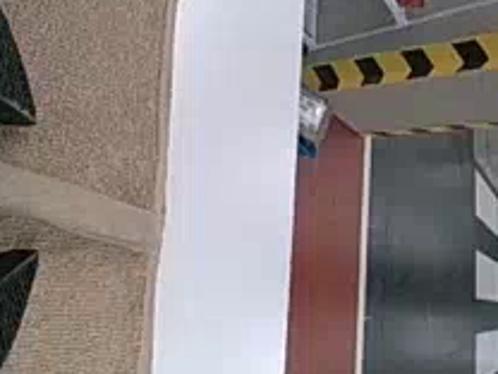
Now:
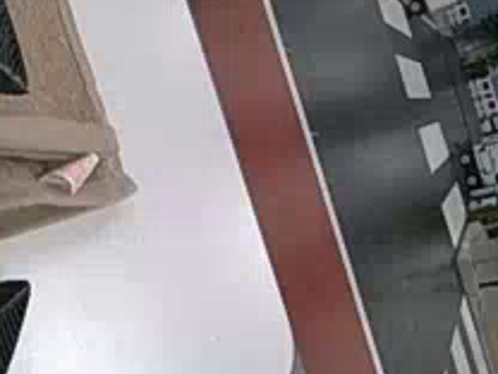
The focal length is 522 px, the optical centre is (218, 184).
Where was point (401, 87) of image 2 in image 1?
[471, 283]
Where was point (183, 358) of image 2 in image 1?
out of view
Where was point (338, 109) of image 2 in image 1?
[401, 293]
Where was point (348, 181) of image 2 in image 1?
[385, 372]
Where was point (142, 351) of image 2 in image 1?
out of view
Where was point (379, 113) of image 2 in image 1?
[440, 307]
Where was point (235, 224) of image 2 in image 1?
out of view
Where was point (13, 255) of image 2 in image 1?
out of view
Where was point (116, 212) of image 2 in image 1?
out of view
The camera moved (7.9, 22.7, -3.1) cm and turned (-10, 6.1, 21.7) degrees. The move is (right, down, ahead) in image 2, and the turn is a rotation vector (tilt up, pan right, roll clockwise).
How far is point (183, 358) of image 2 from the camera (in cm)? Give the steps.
Same point in image 1: out of view, so can't triangulate
Depth ≈ 33.6 cm
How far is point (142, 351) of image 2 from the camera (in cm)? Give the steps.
Same point in image 1: out of view, so can't triangulate
Depth ≈ 30.8 cm
